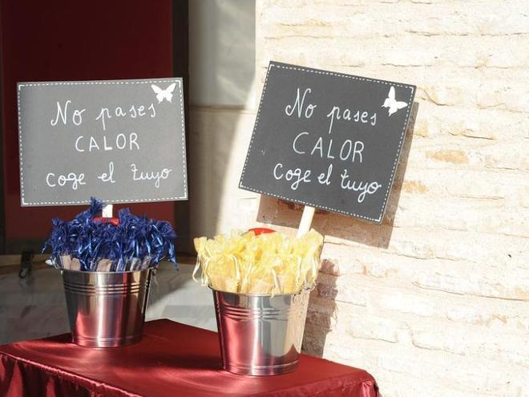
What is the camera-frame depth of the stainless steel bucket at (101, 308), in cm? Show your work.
Edge pixels: (61, 275), (152, 275)
True size parallel to the image plane ≈ 20.3 cm
Apparent size = 152 − 61 = 91 px
Focal length ≈ 1050 px
Distance = focal length × true size ÷ apparent size = 1050 × 20.3 ÷ 91 = 234.2 cm
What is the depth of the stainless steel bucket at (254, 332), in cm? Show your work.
Edge pixels: (212, 294), (310, 294)
True size parallel to the image plane ≈ 19.6 cm
Apparent size = 310 − 212 = 98 px
Distance = focal length × true size ÷ apparent size = 1050 × 19.6 ÷ 98 = 210.0 cm
